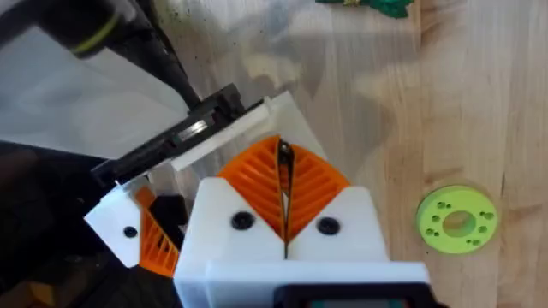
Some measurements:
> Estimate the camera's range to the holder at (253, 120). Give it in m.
About 0.193 meters.
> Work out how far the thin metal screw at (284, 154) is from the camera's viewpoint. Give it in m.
About 0.186 meters.
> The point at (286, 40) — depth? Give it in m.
About 0.354 meters.
